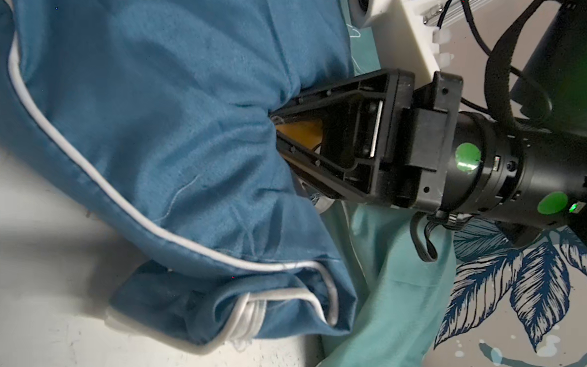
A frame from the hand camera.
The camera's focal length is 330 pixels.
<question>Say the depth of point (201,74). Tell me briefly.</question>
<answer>About 11.7 cm.</answer>
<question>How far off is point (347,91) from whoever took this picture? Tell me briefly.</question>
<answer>18.0 cm from the camera.</answer>
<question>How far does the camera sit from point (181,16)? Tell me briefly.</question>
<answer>11.2 cm or so.</answer>
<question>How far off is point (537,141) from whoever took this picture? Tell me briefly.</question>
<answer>Approximately 20.5 cm.</answer>
